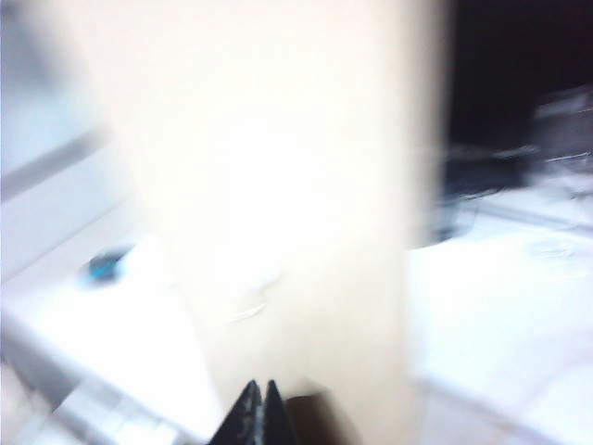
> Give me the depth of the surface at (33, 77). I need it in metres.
0.706
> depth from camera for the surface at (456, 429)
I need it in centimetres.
44.2
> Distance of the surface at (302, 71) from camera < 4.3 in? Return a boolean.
false
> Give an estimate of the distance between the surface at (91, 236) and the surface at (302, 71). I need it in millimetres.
746
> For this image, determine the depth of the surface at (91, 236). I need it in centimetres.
80.5
